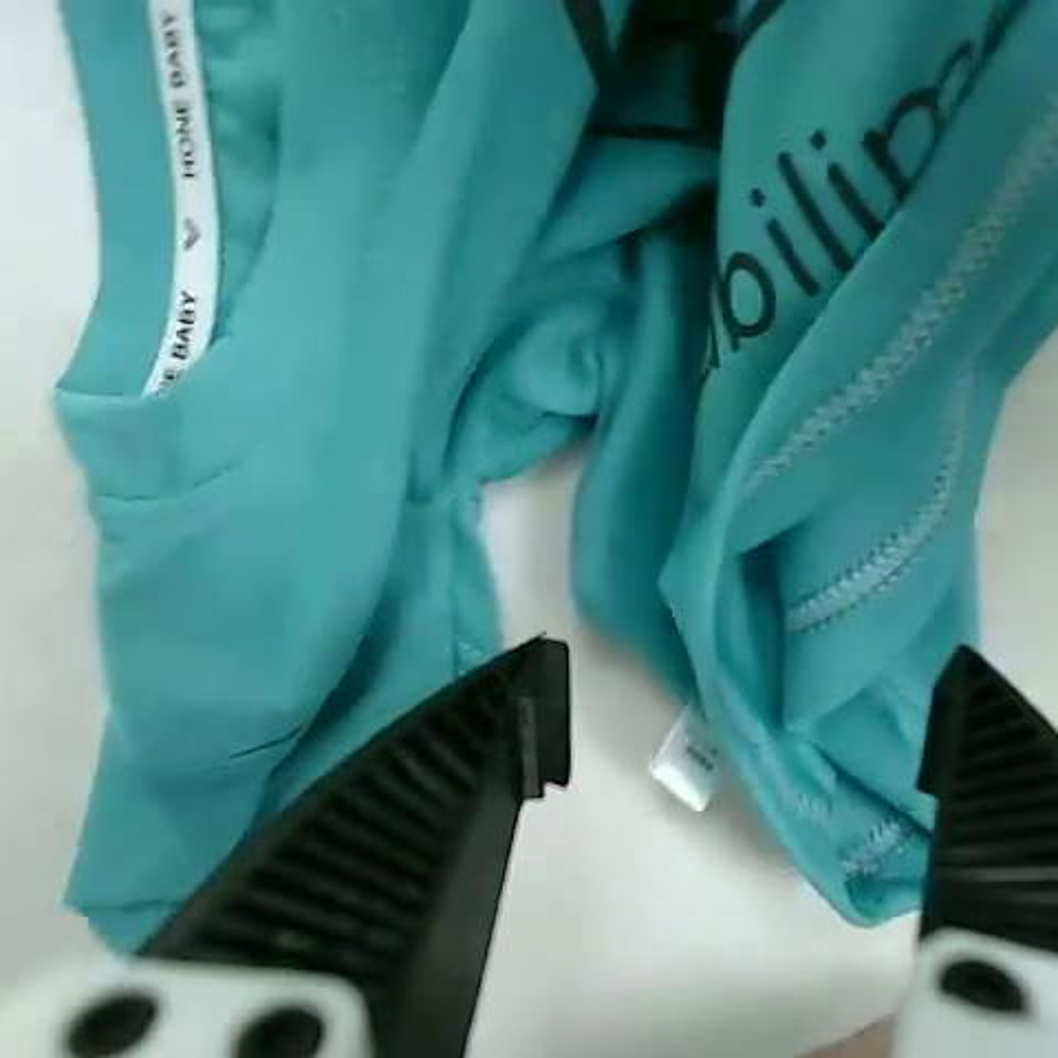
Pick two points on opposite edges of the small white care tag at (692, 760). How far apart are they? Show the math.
True size ≈ 1.4 cm
Endpoints: (663, 743), (722, 778)
Size in the image = √((722 − 663)² + (778 − 743)²) = 69 px
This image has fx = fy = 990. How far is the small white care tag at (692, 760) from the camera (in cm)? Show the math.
Depth = focal length × true size ÷ size in the image = 990 × 1.4 ÷ 69 = 20.1 cm
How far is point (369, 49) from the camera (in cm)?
18.0
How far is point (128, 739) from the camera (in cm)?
20.3
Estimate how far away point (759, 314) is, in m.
0.147
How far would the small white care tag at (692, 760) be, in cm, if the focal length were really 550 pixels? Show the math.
Depth = focal length × true size ÷ size in the image = 550 × 1.4 ÷ 69 = 11.2 cm
